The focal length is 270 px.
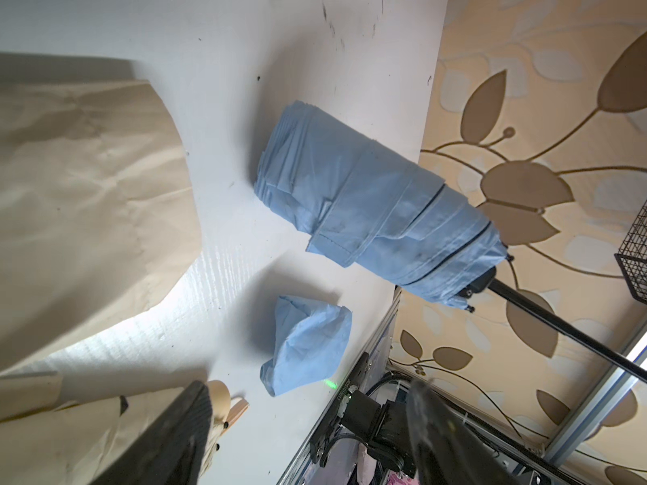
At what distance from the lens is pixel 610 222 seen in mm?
456

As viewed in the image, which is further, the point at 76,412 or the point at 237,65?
the point at 237,65

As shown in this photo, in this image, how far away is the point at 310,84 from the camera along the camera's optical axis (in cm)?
19.8

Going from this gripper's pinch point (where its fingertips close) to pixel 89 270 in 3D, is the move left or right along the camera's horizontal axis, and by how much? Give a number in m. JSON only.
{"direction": "left", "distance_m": 0.074}

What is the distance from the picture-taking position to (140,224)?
0.333 ft

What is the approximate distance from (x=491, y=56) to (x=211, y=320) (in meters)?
0.56

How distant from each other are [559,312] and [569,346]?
7.3 centimetres

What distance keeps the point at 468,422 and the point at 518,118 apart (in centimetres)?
69.2

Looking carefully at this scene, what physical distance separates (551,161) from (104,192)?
597 millimetres

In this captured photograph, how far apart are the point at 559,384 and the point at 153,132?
32.05 inches

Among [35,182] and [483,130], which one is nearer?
[35,182]

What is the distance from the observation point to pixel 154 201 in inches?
4.19

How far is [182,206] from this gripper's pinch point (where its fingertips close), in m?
0.09

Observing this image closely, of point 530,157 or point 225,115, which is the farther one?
point 530,157

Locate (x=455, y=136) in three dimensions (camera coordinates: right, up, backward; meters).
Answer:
(0.248, 0.188, -0.528)

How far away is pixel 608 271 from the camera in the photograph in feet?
1.58

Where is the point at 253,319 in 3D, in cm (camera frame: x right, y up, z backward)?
(-5.8, -5.9, -21.8)

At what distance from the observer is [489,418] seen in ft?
2.38

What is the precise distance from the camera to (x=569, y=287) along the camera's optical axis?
0.52 metres

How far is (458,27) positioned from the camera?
0.46 meters

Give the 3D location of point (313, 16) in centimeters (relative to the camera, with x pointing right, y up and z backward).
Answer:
(-0.8, 14.3, -18.1)

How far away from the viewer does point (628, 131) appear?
409 millimetres

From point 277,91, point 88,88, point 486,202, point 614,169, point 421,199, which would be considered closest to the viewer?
point 88,88

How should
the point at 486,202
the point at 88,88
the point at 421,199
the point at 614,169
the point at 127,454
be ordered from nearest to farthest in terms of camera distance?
the point at 127,454 < the point at 88,88 < the point at 421,199 < the point at 614,169 < the point at 486,202

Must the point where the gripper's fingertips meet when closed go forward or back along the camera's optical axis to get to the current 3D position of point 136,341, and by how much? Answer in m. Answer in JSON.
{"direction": "forward", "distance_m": 0.043}

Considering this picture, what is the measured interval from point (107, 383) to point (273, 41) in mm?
199

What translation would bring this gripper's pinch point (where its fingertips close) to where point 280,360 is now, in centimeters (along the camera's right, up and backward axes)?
(-2.8, -3.3, -10.7)
